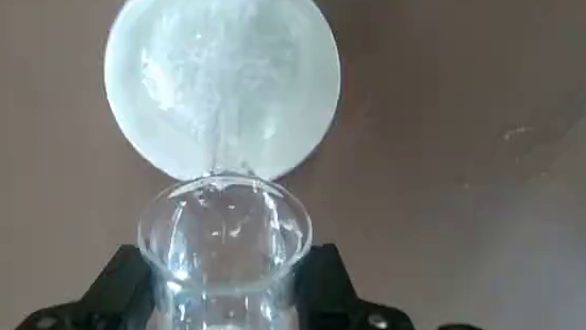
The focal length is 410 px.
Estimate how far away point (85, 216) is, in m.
0.283
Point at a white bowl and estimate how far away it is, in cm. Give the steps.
Position in the image: (222, 66)
Edge pixels: (104, 68), (338, 68)
Size in pixels = 338 - 104 = 234 px
Physical size ≈ 11.7 cm
Distance = focal length × physical size / size in pixels = 410 × 11.7 / 234 = 20.5 cm
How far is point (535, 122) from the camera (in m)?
0.262
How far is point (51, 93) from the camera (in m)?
0.253
